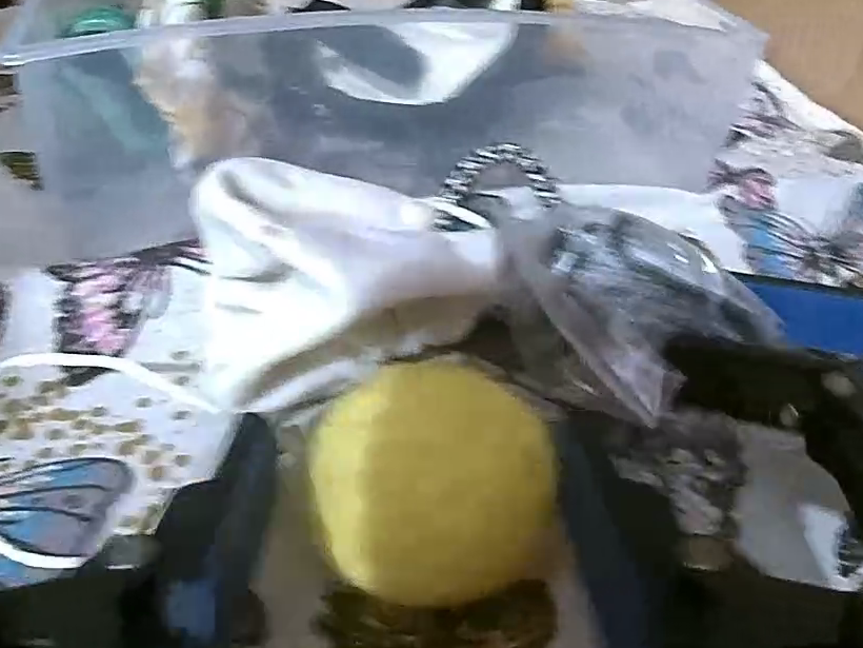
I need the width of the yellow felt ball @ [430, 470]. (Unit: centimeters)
4.3 centimeters
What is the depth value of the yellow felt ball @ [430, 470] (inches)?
4.1 inches
